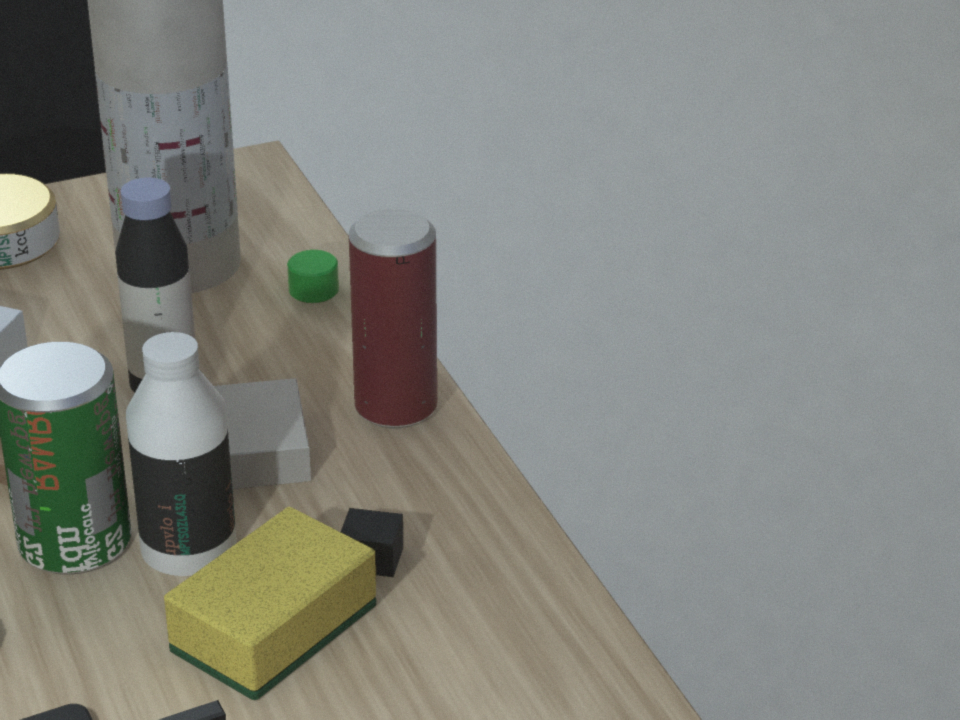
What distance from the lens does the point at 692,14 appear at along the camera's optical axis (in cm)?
335.1

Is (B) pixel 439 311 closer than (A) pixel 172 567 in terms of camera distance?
No

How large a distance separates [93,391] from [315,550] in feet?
0.491

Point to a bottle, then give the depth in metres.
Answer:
[151, 271], 1.276 metres

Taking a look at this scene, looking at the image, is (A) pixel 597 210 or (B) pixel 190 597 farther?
(A) pixel 597 210

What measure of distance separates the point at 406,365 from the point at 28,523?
253 millimetres

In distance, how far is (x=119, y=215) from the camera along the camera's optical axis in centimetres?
141.7

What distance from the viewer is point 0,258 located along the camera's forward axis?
145.2 centimetres

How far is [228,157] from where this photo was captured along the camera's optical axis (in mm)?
1411

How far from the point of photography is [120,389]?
1.339 m

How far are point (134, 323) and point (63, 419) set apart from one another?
0.618 feet

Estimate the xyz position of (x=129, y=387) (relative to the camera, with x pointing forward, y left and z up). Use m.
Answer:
(1.341, 0.228, -0.018)

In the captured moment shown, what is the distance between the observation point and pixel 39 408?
111.6 centimetres

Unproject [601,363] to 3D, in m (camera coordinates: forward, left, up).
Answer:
(2.510, -0.148, -0.004)

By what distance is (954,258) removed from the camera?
2719 millimetres

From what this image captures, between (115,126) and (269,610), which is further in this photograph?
(115,126)

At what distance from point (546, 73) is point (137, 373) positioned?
75.86 inches

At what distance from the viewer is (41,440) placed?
1.127 m
